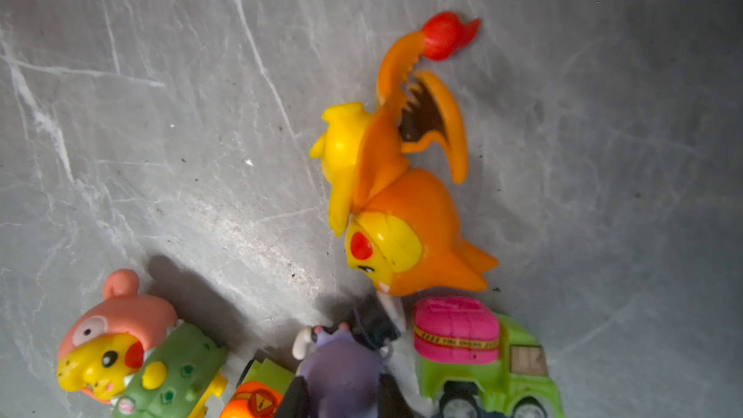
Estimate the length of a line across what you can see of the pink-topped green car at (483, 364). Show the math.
Physical size: about 4.3 cm
Opposite edges: (417, 367), (545, 362)
Size in the image = sqrt((545 - 417)^2 + (367 - 362)^2) = 128 px
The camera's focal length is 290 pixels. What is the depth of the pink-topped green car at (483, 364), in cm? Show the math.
Distance = focal length * physical size / size in the image = 290 * 4.3 / 128 = 9.7 cm
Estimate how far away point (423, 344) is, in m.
0.10
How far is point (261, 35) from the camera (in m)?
0.11
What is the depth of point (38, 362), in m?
0.16
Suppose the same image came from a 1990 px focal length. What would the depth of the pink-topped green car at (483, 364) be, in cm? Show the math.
Distance = focal length * physical size / size in the image = 1990 * 4.3 / 128 = 66.9 cm
